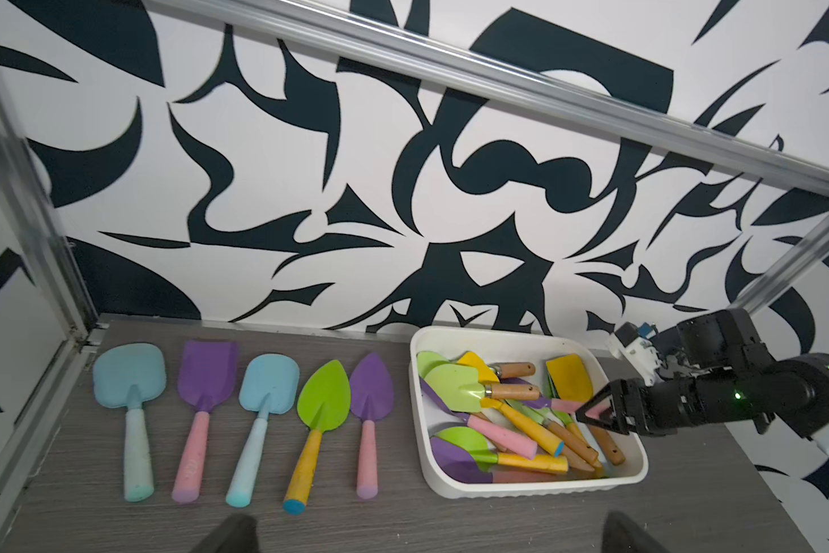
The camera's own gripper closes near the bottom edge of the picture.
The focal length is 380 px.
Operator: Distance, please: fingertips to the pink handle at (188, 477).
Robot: 0.419m
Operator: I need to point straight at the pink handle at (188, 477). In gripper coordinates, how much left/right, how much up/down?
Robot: 0.252m to the left, 0.239m down
